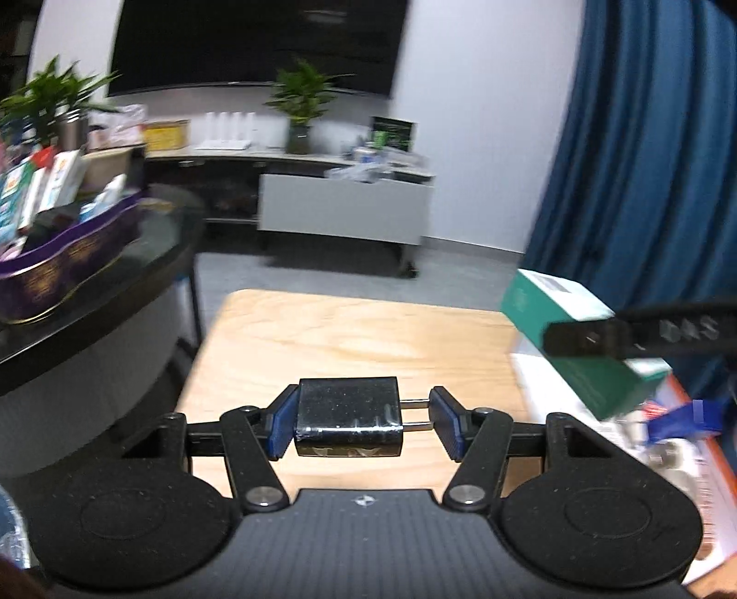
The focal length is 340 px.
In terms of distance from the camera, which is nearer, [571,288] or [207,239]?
[571,288]

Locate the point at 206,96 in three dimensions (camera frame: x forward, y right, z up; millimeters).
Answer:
(1195, -723, 989)

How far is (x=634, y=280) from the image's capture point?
104.7 cm

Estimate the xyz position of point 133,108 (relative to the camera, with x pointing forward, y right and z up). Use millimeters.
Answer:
(999, -981, 869)

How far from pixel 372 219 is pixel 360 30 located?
88.3 centimetres

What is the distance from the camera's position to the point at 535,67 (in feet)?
3.999

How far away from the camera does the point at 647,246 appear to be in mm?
970

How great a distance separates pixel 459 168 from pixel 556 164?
0.504 metres

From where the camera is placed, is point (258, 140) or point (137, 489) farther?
point (258, 140)

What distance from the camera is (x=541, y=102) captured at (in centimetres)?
132.5

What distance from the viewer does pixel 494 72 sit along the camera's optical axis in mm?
1254

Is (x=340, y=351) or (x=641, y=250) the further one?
(x=641, y=250)

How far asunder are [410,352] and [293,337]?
0.127 meters

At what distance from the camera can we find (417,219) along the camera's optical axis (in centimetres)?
121.9

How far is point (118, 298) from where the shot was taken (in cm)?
26.6

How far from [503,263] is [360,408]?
6.251ft

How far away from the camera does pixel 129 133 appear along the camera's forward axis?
99.9 cm

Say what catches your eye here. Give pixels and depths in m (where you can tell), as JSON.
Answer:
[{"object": "black plug adapter", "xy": [348, 421], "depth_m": 0.130}, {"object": "orange-rimmed white box", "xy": [699, 487]}, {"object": "wooden table", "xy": [350, 341], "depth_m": 0.369}, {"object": "TV bench", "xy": [341, 212], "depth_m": 1.171}]
